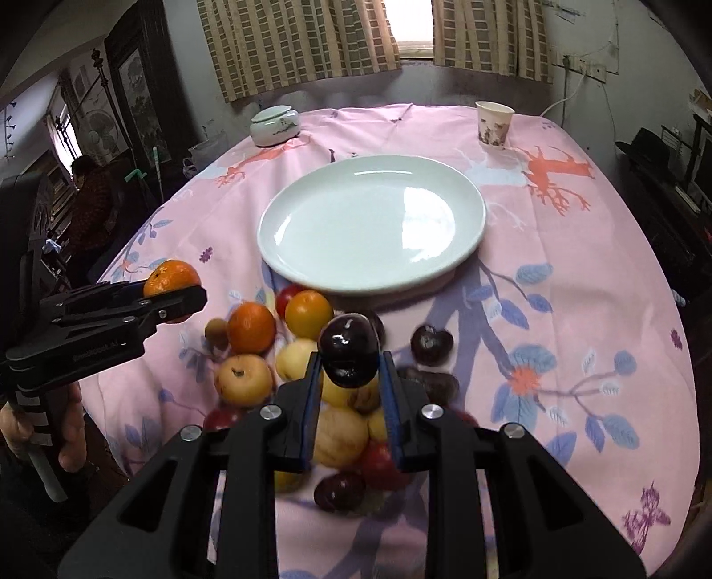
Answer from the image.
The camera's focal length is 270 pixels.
Euclidean the pink floral tablecloth at (x=556, y=312)–the dark plum at (x=348, y=351) = 0.204 meters
pixel (x=481, y=362) z distance from camera = 0.188 meters
depth diff the pink floral tablecloth at (x=556, y=312) - the dark plum at (x=348, y=351) = 0.085 meters
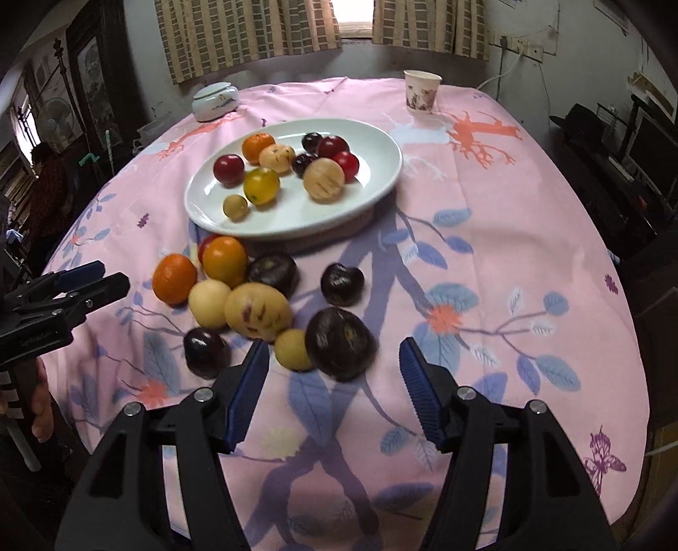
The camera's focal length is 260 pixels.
Euclidean the dark plum at (x=340, y=348)–the tabletop at (x=508, y=263) = 0.169 meters
the dark plum at (x=340, y=348) z distance from camera = 0.144 meters
depth diff the tabletop at (x=508, y=263) - pixel (x=199, y=400) = 0.127 meters
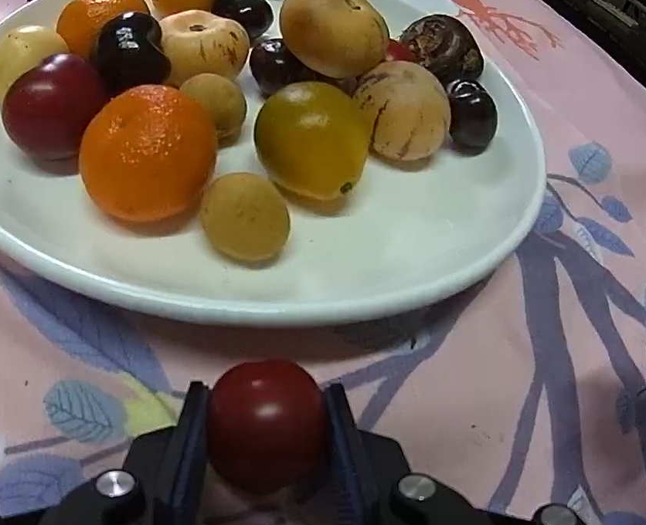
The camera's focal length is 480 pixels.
Euclidean pixel (x=453, y=49)–the red fruit at (x=266, y=428) = 0.198 meters
the red fruit at (x=266, y=428) z distance from camera = 0.101 meters
depth diff pixel (x=457, y=136) - pixel (x=288, y=141) = 0.051 meters
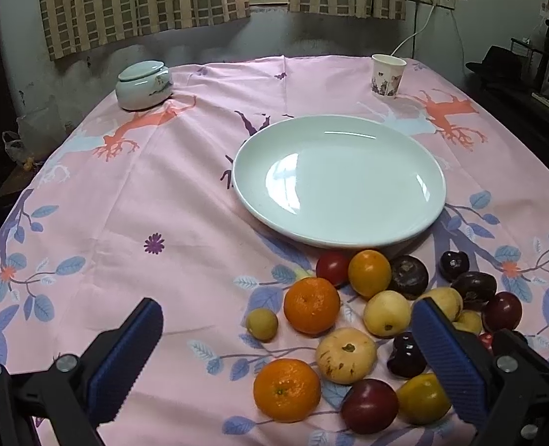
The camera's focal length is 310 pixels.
Euclidean the paper cup at (x=388, y=75)–the white lidded jar at (x=144, y=85) = 0.501 meters
the white oval plate at (x=286, y=136) z distance from camera = 0.420 meters
